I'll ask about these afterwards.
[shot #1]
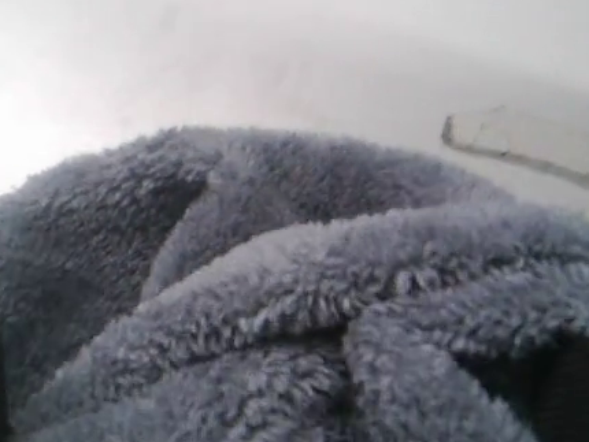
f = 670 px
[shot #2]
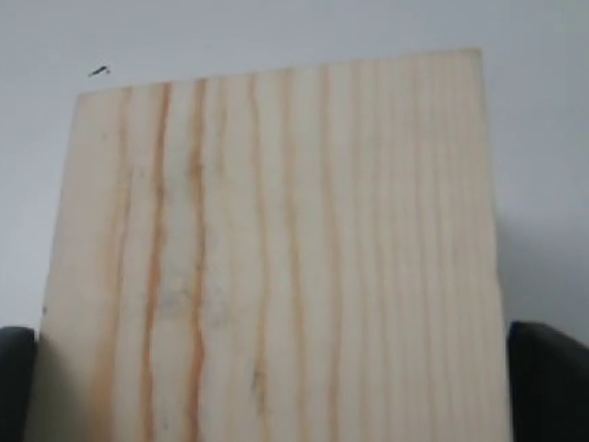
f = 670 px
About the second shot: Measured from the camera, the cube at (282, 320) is 0.10 m away.
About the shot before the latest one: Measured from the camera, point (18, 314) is 0.17 m away.
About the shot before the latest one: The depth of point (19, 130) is 0.21 m.
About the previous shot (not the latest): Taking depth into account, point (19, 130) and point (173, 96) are 0.05 m apart.
